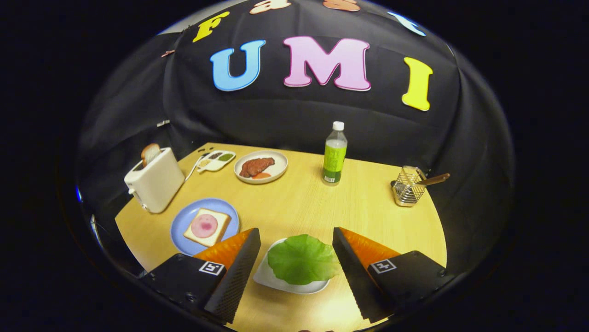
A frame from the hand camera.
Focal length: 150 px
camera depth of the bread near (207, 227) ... 274 mm
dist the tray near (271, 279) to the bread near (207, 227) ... 191 mm
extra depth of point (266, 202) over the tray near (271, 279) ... 190 mm
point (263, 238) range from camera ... 290 mm
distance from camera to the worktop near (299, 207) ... 371 mm
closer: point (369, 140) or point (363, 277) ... point (363, 277)
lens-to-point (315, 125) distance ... 606 mm
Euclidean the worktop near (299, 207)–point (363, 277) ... 312 mm
